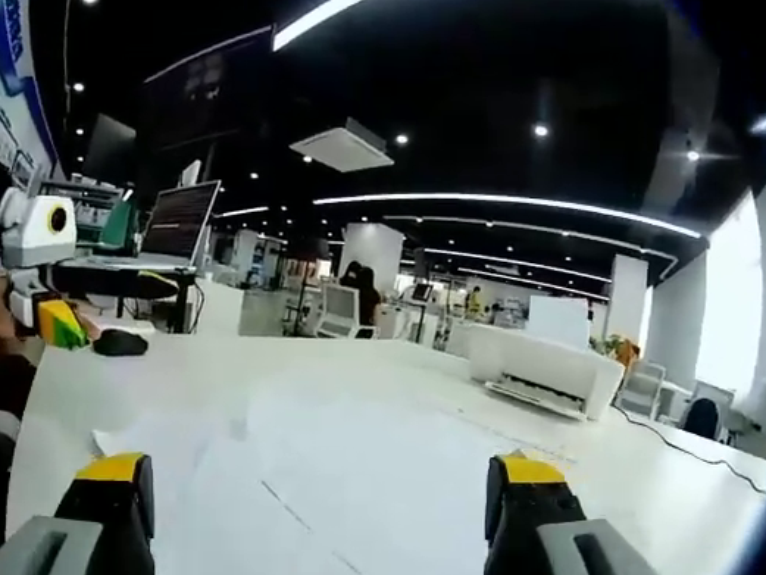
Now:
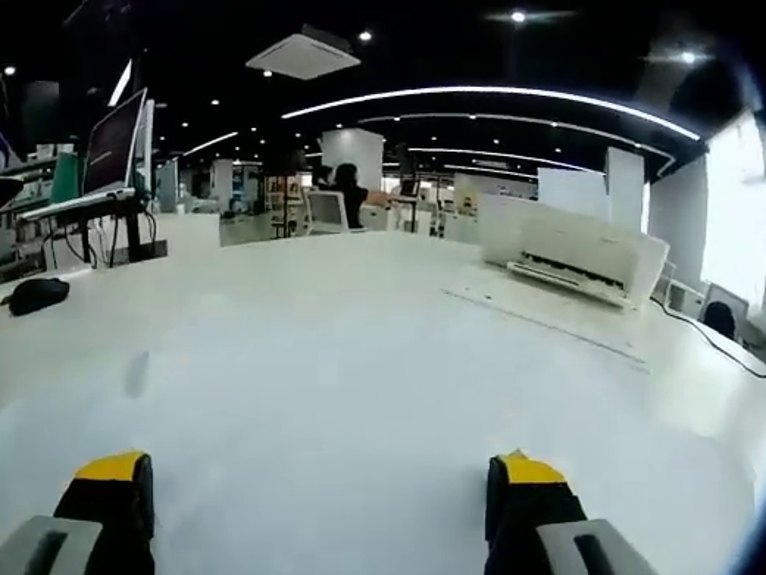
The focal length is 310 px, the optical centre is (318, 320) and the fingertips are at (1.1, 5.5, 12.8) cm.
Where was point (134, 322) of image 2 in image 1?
[202, 389]
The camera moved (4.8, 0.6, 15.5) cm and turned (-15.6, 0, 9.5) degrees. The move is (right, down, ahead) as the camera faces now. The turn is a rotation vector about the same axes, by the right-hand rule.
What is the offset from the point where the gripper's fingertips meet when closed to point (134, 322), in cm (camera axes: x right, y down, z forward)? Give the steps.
In image 1: (202, 389)
Lens distortion: too large to triangulate
Depth by eye ≈ 24.9 cm
Right of the camera ≈ -16.9 cm
Down from the camera ≈ 0.2 cm
Offset = (right, down, depth) - fingertips = (-16.9, 0.2, 24.9) - (1.1, 5.5, 12.8) = (-18.0, -5.3, 12.1) cm
Between the fingers? no
